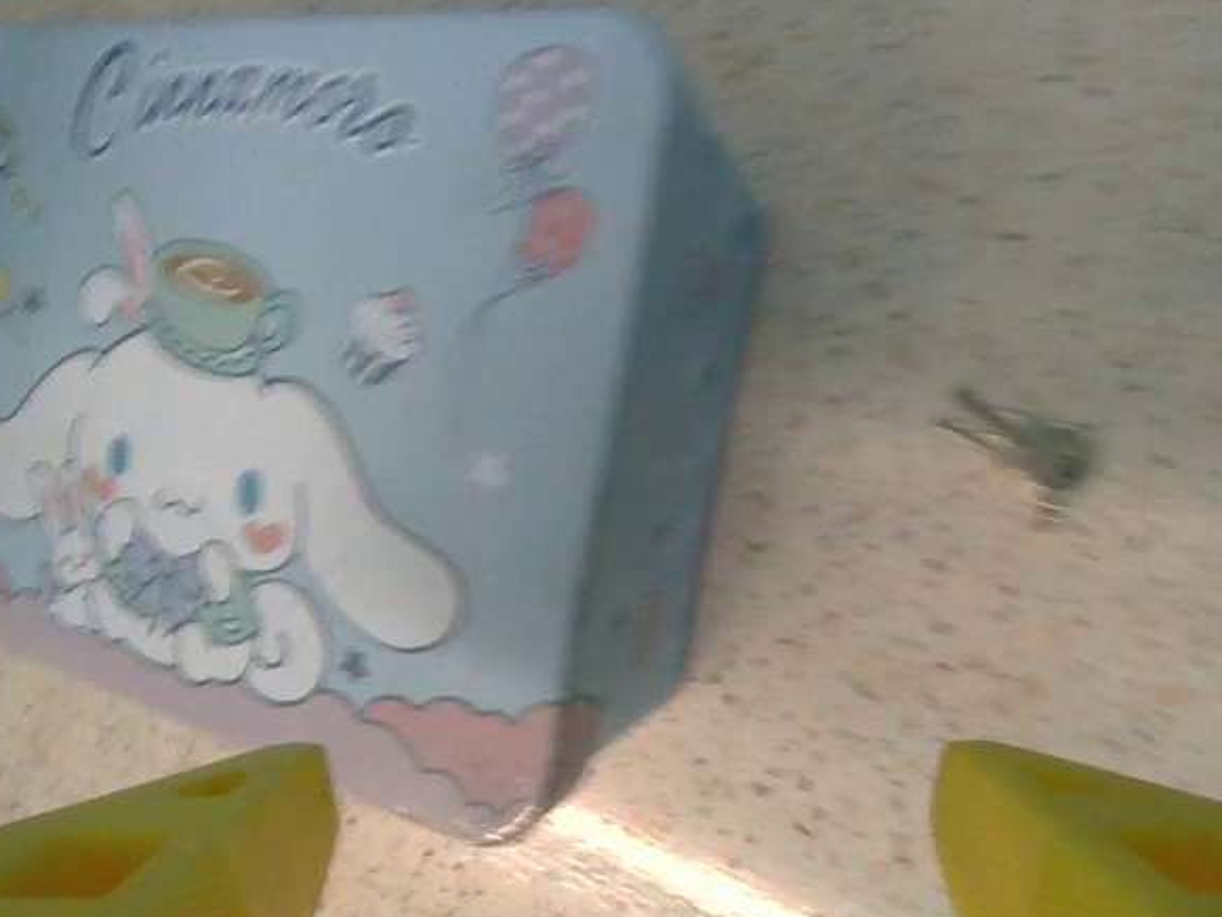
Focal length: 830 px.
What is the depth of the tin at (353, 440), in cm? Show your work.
Real size ~ 12.9 cm
Endpoints: (353, 17), (353, 791)
Apparent size = 791 - 17 = 774 px
Depth = focal length * real size / apparent size = 830 * 12.9 / 774 = 13.8 cm
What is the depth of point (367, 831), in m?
0.226
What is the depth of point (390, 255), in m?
0.133
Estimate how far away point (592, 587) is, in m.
0.123
